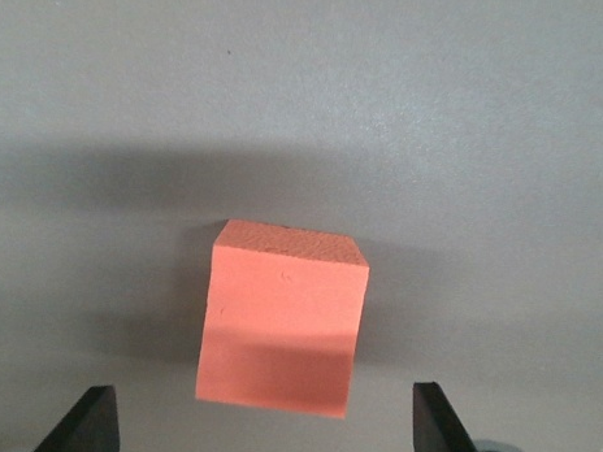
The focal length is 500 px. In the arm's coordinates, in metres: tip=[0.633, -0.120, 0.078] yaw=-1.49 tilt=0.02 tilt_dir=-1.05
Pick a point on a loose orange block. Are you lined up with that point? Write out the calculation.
Loose orange block: at (285, 314)
Going straight down, the gripper lands at: (269, 357)
Gap right in the image ≈ 0.006 m
Gap up in the image ≈ 0.017 m
Image right, in the arm's axes = (cos(yaw), sin(yaw)) = (cos(-1.49), sin(-1.49)) = (0.081, -0.997)
Image up, in the arm's axes = (-sin(yaw), cos(yaw)) = (0.997, 0.081)
Move = gap right · image right + gap up · image up = 0.006 · (0.081, -0.997) + 0.017 · (0.997, 0.081) = (0.017, -0.005) m
New position = tip + move = (0.633, -0.120) + (0.017, -0.005) = (0.650, -0.125) m
Distance to move = √(0.017² + (-0.005)²) = 0.018 m
Lined up (within 0.02 m)? 0.018 < 0.02, so yes
